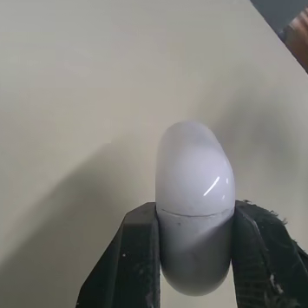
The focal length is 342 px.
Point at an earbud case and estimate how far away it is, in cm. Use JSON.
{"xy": [191, 185], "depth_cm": 7.8}
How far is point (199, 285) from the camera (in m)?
0.086
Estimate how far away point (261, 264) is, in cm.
6.7
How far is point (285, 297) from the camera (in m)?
0.061
